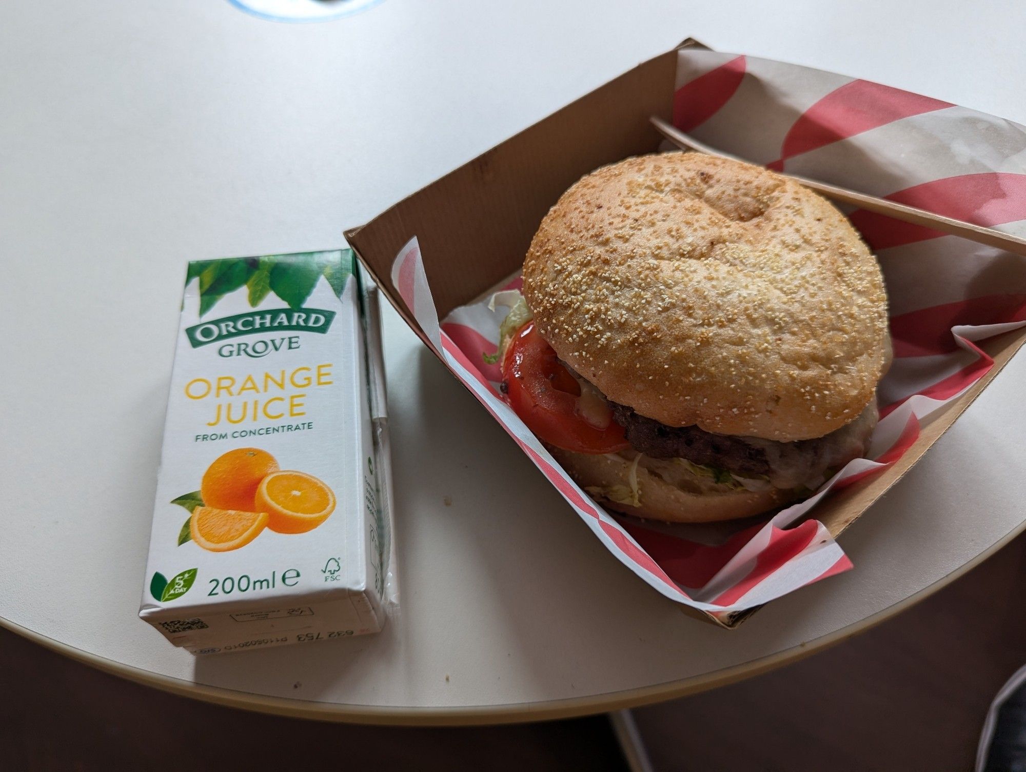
[request] How far should the jaws open to grab the hamburger in centimetres?
[reply] 10.9
[request] How long is the orange juice carton at its longest point in centimetres?
[reply] 10.9
[request] what depth is the burger bottom bun located at x=667, y=489 at
Use centimetres.
[reply] 25.8
